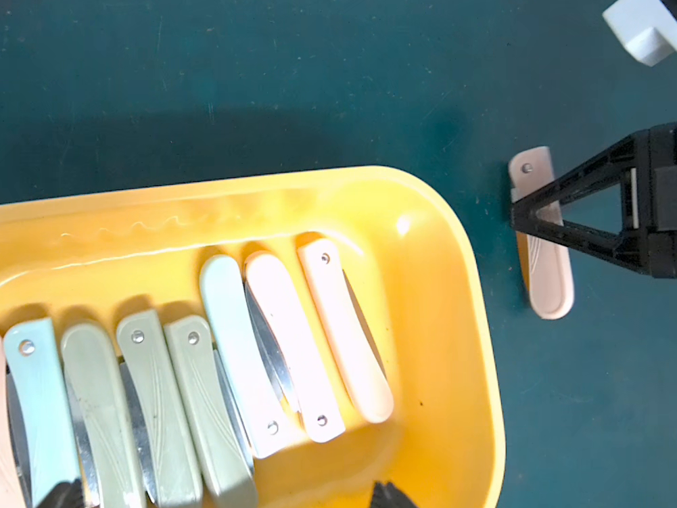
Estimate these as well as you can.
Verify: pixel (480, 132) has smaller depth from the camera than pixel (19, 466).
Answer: No.
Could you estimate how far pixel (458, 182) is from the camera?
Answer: 30.6 cm.
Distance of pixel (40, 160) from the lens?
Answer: 19.1 cm.
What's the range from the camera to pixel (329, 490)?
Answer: 23.8 cm.
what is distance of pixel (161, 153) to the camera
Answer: 22.0 cm.
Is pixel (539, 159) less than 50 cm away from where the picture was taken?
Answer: Yes.
